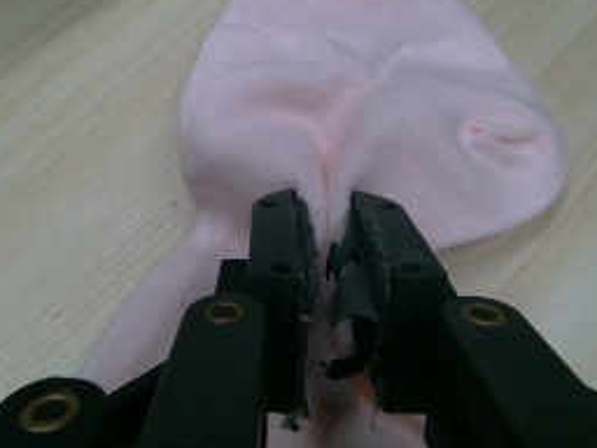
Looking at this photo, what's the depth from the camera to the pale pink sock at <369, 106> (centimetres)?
12.4

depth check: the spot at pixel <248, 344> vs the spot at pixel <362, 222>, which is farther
spot at pixel <362, 222>

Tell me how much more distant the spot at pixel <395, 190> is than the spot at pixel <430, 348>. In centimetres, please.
3.6

